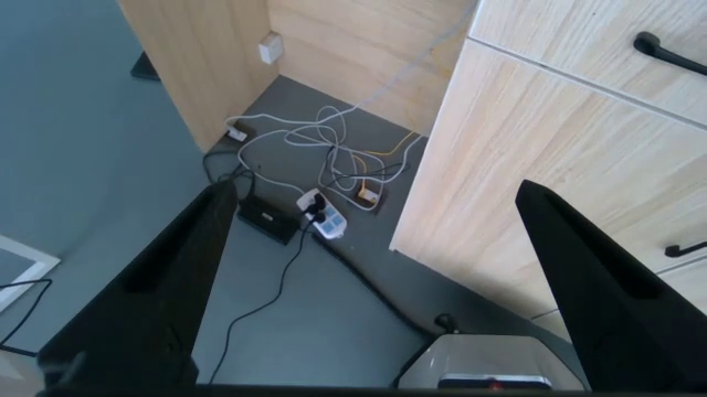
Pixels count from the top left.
depth of the spot at (685, 240): 0.543 metres
measured distance the spot at (518, 274) to the spot at (176, 119): 1.146 metres
distance camera to the spot at (176, 119): 1.251 metres
